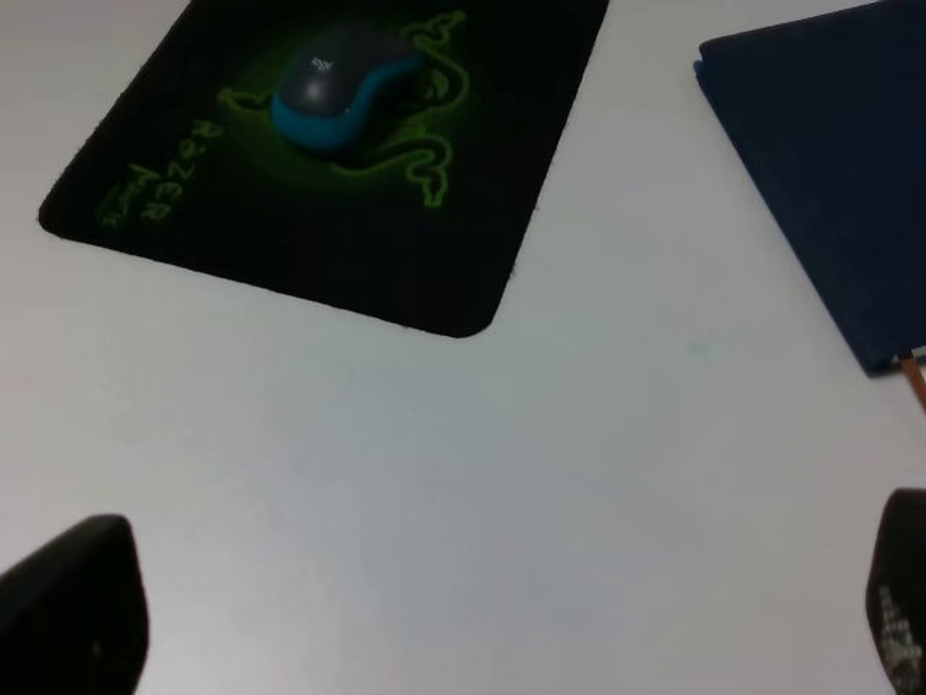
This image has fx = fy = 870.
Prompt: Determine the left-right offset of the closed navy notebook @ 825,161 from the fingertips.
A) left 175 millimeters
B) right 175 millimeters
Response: B

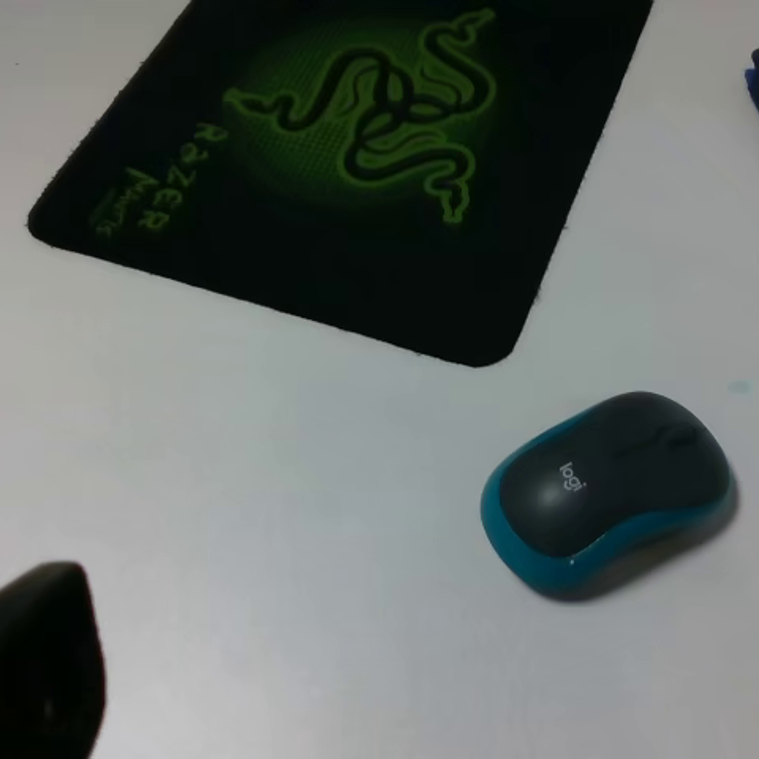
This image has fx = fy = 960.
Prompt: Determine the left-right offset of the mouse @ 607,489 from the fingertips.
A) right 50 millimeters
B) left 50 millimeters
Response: A

